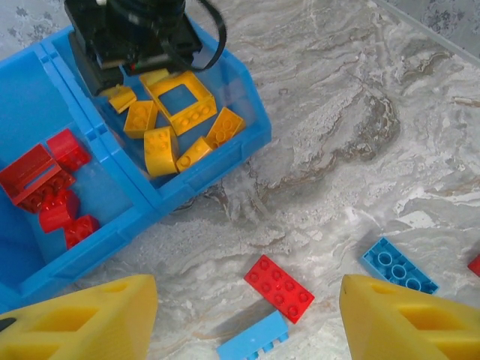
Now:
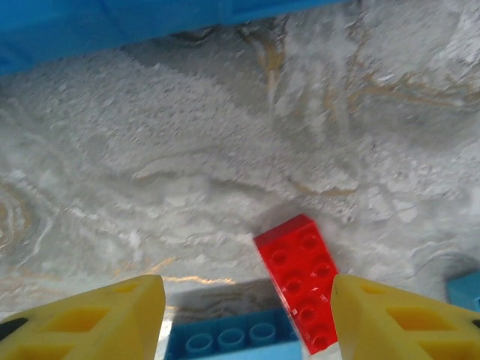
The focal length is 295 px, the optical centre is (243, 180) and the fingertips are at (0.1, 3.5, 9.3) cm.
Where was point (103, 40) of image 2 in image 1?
[154, 219]
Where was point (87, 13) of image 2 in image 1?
[148, 210]
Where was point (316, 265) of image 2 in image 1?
[274, 275]
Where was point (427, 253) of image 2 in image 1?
[340, 250]
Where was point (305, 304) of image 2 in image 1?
[277, 296]
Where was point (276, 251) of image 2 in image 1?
[252, 275]
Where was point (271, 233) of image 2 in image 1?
[250, 271]
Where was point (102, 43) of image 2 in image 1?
[154, 221]
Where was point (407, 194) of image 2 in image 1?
[312, 226]
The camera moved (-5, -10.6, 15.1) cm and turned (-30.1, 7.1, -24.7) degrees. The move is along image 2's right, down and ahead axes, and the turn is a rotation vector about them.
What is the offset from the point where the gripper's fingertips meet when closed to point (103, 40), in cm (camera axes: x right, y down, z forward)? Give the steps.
Match in image 1: (154, 219)
Lens distortion: small
Corrected for the turn = (154, 219) rotated by (30.1, -7.1, 24.7) degrees = (127, 1)
Parallax in y = 1 − 40 = -39 px
Pixels from centre = 1 − 180 = -179 px
Depth = (focal length × move down − pixels from centre × move ahead) / parallax = (295 × (-10.6) − (-179) × 15.1) / (-39) = (-3127 − (-2702.9)) / (-39) = -424.1 / (-39) = 10.9 cm
Right of the camera = (x − centre x) × depth / focal length = (103 − 243) × 10.9 / 295 = -5.2 cm
Down from the camera = (y − centre y) × depth / focal length = (40 − 180) × 10.9 / 295 = -5.2 cm
From the fingertips = (right, down, depth) − fingertips = (-5.2, -5.2, 10.9) − (0.1, 3.5, 9.3) = (-5.3, -8.7, 1.6) cm
Would closing now pinch that exact spot? no
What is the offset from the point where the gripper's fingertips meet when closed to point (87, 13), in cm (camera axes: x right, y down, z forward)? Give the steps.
Match in image 1: (148, 210)
Lens distortion: small
Corrected for the turn = (148, 210) rotated by (30.1, -7.1, 24.7) degrees = (123, -14)
Parallax in x = 123 − 87 = 36 px
Pixels from centre = 123 − 243 = -120 px
Depth = (focal length × move right − pixels from centre × move ahead) / parallax = (295 × (-5) − (-120) × 15.1) / 36 = (-1475 − (-1812)) / 36 = 337 / 36 = 9.4 cm
Right of the camera = (x − centre x) × depth / focal length = (87 − 243) × 9.4 / 295 = -5.0 cm
Down from the camera = (y − centre y) × depth / focal length = (13 − 180) × 9.4 / 295 = -5.3 cm
From the fingertips = (right, down, depth) − fingertips = (-5.0, -5.3, 9.4) − (0.1, 3.5, 9.3) = (-5.1, -8.8, 0.1) cm
Would closing now pinch that exact spot? no
